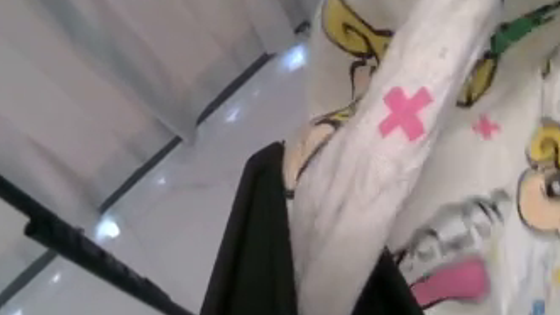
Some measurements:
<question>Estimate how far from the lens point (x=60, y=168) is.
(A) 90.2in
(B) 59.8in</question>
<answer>B</answer>
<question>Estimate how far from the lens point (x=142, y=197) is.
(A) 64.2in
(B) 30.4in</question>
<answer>A</answer>
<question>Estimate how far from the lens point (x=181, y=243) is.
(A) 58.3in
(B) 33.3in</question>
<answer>A</answer>
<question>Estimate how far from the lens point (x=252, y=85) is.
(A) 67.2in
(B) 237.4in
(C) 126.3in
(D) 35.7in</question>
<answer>A</answer>
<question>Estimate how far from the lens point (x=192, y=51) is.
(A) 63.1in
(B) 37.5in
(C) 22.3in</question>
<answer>A</answer>
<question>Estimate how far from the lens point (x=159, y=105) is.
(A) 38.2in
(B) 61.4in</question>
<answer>B</answer>
